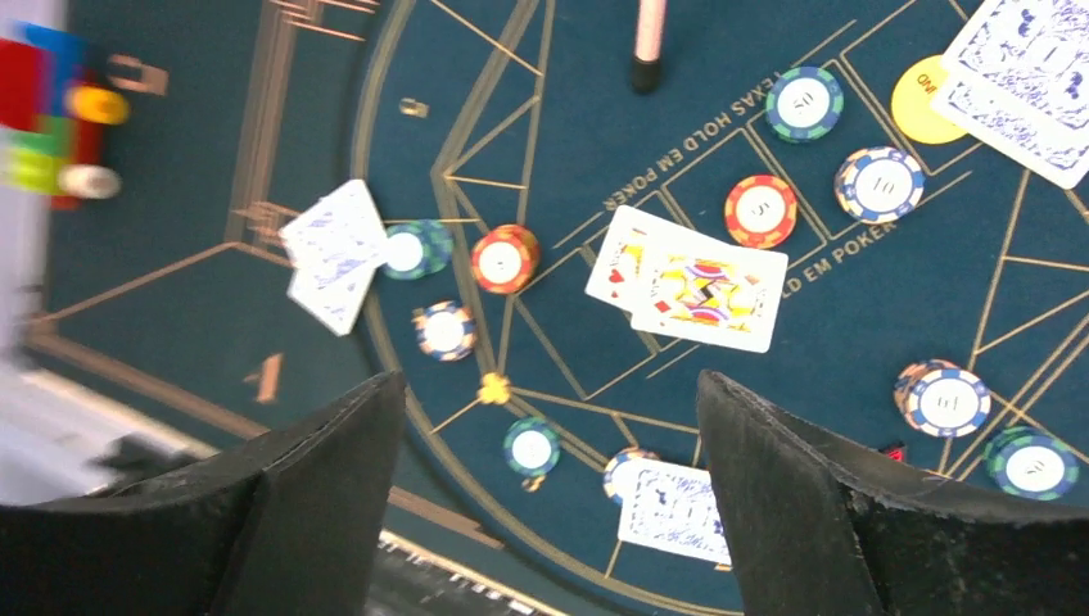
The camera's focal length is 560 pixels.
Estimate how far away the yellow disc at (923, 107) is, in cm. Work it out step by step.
Real size ≈ 4.6 cm
Opposite edges: (910, 67), (936, 144)
Size in the image = √((936 − 910)² + (144 − 67)²) = 81 px
Depth = focal length × real size / size in the image = 560 × 4.6 / 81 = 31.8 cm
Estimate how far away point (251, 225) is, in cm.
44.6
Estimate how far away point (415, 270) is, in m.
0.397
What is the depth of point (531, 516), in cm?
41.5
